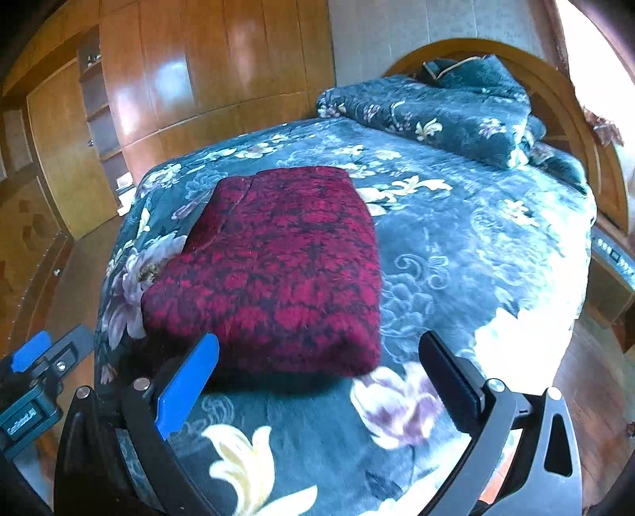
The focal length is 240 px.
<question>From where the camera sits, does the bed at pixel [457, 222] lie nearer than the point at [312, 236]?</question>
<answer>Nope.</answer>
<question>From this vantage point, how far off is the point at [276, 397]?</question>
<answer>About 0.205 meters.</answer>
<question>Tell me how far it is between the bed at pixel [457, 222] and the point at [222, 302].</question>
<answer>About 0.413 meters.</answer>
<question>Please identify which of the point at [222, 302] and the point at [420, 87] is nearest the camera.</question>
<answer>The point at [222, 302].</answer>
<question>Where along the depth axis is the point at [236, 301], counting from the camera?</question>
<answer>About 0.169 meters.</answer>
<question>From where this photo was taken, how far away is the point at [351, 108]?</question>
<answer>About 1.049 meters.</answer>
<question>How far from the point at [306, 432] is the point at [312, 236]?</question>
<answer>About 0.179 meters.</answer>
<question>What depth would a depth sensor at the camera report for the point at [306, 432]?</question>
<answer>About 0.177 meters.</answer>
